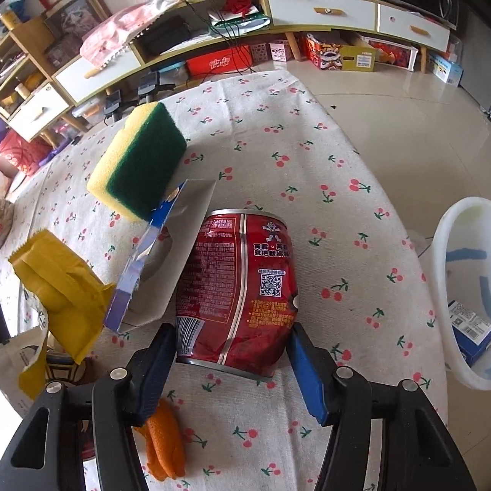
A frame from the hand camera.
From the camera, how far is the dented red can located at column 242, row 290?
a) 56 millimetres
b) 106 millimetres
b) 106 millimetres
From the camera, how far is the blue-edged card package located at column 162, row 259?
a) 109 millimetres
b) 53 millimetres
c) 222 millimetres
a) 109 millimetres
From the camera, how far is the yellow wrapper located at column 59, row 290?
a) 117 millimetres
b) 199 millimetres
a) 117 millimetres
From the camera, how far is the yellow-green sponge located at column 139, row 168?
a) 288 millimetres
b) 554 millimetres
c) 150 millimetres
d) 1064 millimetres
c) 150 millimetres
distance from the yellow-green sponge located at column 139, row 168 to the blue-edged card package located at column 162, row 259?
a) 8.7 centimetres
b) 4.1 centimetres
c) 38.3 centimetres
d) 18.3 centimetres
a) 8.7 centimetres
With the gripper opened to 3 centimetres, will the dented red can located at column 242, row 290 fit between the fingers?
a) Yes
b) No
b) No
